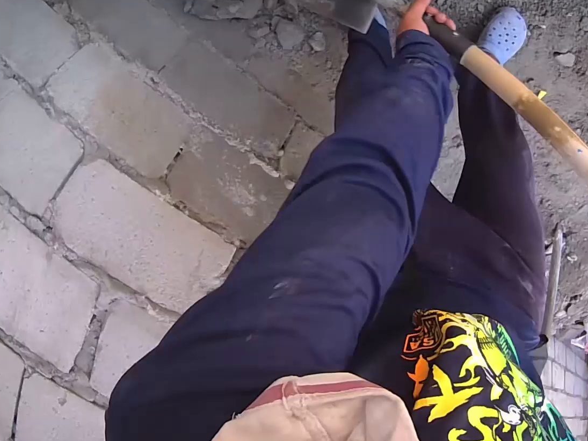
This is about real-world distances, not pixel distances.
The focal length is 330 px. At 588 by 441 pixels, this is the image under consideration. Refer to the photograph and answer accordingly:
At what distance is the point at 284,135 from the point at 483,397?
83.2cm

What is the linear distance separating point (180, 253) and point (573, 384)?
3157 millimetres

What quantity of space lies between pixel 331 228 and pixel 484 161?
17.81 inches

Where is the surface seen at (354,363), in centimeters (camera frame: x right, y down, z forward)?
(3.7, 9.8, 21.0)

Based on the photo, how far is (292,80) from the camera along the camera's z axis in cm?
101.8

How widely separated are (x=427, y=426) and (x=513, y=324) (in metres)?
0.334

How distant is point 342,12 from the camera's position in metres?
0.565

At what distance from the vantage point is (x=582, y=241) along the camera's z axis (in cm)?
118.0

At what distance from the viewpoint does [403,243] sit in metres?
0.254

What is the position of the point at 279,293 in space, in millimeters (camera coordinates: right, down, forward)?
(-9, 40, 180)

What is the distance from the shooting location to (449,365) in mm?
182

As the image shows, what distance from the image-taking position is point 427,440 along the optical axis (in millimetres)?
138

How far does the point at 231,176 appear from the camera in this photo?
0.782 metres

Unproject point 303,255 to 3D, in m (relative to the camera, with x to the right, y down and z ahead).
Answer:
(0.006, 0.021, 0.201)

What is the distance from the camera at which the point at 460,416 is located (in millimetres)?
148

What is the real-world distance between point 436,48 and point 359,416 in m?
0.433

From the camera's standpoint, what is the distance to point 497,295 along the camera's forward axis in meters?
0.409
